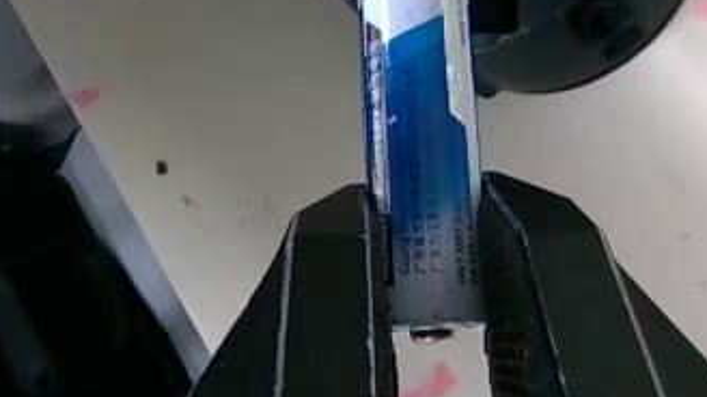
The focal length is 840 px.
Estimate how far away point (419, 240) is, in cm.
8.9
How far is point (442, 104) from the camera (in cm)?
9.1
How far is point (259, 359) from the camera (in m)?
0.07
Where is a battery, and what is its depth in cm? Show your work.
Position in the image: (419, 139)
Edges: (364, 129), (474, 122)
Size in the image = √((474 − 364)² + (129 − 122)²) = 110 px
True size ≈ 1.2 cm
Depth = focal length × true size / size in the image = 840 × 1.2 / 110 = 9.2 cm
